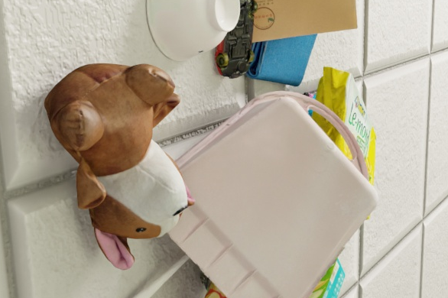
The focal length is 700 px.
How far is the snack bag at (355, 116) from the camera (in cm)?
104.4
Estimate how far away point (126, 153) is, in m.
0.59
